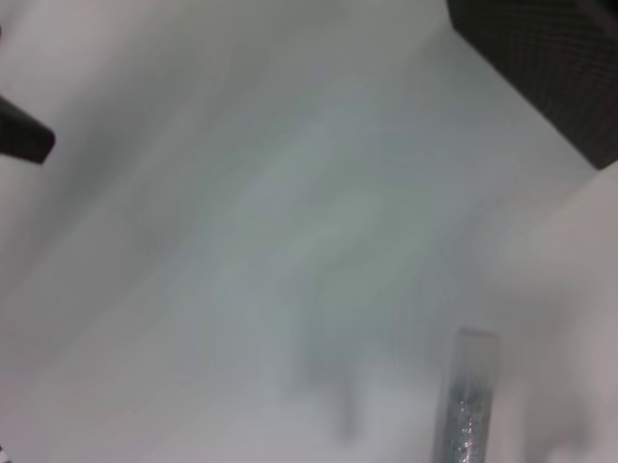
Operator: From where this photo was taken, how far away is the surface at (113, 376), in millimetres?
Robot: Maybe 244 millimetres.
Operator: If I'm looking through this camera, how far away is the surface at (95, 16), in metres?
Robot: Depth: 0.248 metres.
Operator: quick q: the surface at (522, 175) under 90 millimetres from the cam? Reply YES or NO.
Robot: NO
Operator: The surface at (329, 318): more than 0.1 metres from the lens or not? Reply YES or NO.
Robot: YES
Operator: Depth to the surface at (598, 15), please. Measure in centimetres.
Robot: 9.8 centimetres.
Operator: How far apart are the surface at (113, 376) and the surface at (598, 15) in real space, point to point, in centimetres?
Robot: roughly 21.8 centimetres
